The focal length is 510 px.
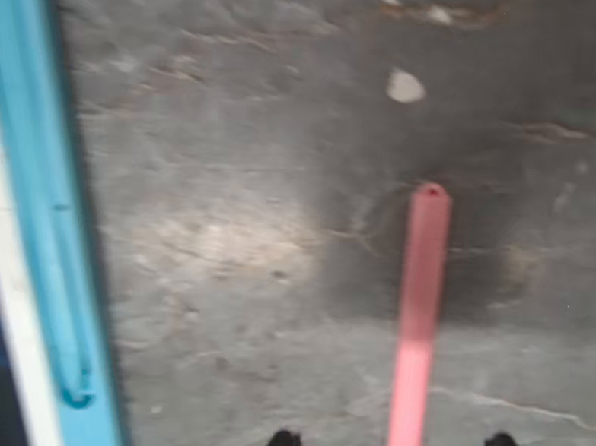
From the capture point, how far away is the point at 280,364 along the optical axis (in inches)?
5.85

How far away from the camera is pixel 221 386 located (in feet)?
0.509

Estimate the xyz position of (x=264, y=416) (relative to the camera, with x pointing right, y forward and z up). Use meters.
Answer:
(-0.007, 0.156, -0.050)

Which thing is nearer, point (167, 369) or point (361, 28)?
point (361, 28)

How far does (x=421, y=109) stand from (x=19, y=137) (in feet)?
0.318

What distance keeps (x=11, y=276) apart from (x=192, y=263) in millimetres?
47

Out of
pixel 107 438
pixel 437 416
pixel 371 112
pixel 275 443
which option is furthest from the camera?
pixel 107 438

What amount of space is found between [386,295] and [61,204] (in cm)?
8.4

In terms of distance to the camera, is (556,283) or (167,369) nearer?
(556,283)

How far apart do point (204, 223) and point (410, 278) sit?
0.054m

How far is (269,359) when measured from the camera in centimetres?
14.9

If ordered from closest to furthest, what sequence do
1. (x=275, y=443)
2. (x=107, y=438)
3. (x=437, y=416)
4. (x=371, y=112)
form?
1. (x=275, y=443)
2. (x=371, y=112)
3. (x=437, y=416)
4. (x=107, y=438)

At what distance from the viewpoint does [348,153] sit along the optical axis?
123mm

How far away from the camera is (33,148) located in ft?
0.456

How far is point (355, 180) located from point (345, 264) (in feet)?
0.070

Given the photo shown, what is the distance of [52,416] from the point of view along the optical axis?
6.58 inches

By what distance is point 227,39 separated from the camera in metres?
0.121

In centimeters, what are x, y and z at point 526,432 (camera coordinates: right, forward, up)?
(6.4, 13.9, -5.4)

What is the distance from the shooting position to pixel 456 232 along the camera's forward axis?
124mm

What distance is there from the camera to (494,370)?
135 mm

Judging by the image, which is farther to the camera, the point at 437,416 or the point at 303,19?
the point at 437,416

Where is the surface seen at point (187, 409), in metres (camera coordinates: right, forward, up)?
(-0.028, 0.160, -0.048)
